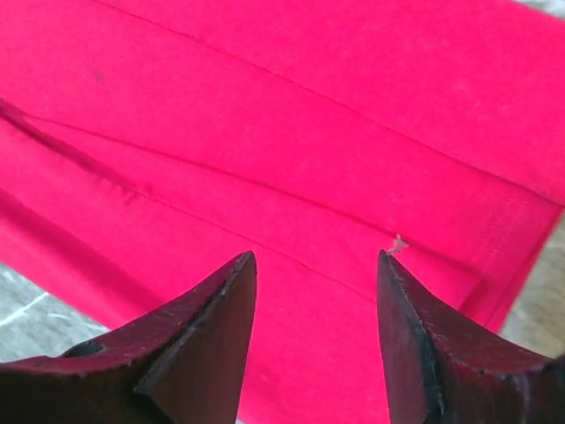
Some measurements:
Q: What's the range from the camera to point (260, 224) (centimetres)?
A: about 25.8cm
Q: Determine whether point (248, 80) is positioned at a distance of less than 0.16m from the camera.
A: no
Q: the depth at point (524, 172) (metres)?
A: about 0.208m
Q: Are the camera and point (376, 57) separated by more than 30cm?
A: no
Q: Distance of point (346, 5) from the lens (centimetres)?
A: about 22.2cm
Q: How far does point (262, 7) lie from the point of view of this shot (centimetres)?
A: about 23.6cm
